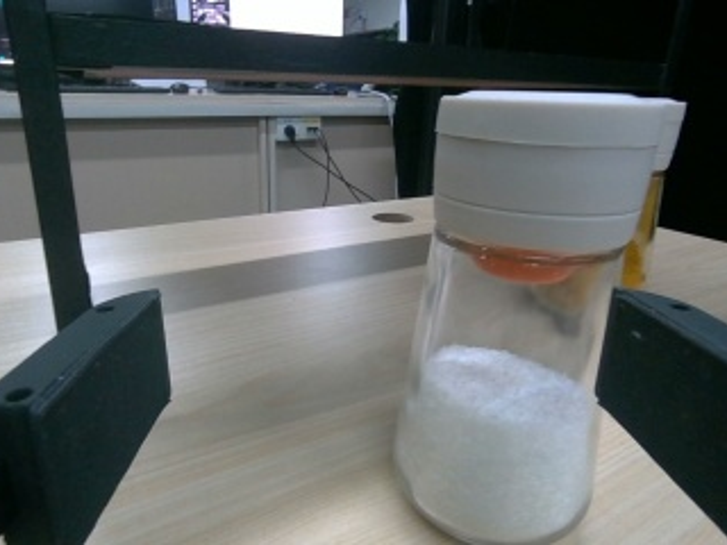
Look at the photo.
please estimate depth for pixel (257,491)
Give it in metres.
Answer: 0.177 metres
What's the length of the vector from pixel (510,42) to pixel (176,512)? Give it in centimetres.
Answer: 143.5 centimetres
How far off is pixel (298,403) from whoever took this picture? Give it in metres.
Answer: 0.232 metres
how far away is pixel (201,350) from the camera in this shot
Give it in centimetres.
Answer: 27.6 centimetres
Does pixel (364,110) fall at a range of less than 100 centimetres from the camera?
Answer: no
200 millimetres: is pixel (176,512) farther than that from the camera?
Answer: no
